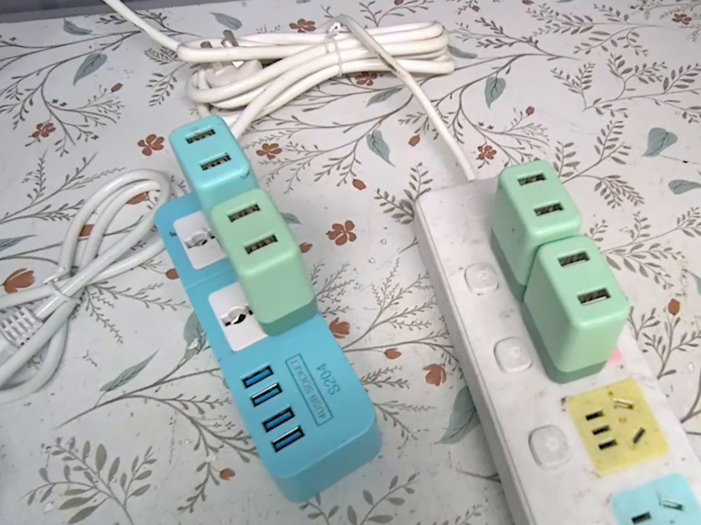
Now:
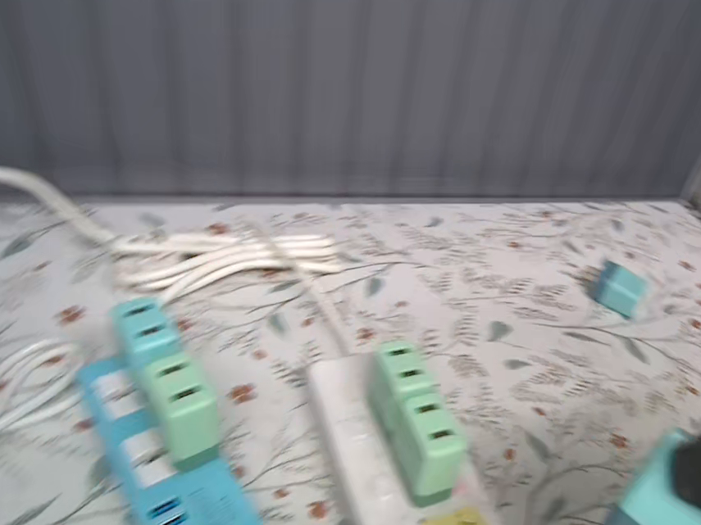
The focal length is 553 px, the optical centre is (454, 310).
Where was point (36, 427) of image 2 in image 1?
[126, 276]
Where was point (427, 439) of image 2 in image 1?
[575, 302]
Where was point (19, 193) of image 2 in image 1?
[85, 1]
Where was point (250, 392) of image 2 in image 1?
[351, 231]
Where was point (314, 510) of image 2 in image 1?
[431, 375]
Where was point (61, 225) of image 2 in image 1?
[134, 36]
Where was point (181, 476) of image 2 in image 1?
[274, 339]
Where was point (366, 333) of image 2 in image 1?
[486, 152]
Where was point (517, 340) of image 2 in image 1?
[686, 153]
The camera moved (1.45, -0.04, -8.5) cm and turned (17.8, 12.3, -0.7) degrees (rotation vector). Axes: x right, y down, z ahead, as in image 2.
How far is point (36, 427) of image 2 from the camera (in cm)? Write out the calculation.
Match in image 1: (126, 276)
Lens distortion: small
With the camera's turn undone = (126, 276) rotated by (-17.8, -12.3, 0.7) degrees = (-77, 455)
Shift in x = -77 - 36 = -113 px
Pixels from centre = -77 - 454 = -531 px
Depth = (focal length · move right - pixels from centre · move ahead) / shift = (553 · 1.45 - (-531) · (-8.5)) / (-113) = (801.85 - 4513.5) / (-113) = -3711.65 / (-113) = 32.8 cm
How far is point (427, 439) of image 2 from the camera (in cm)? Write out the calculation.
Match in image 1: (575, 302)
Lens distortion: small, but non-square pixels can throw off triangulation
Depth ≈ 29.1 cm
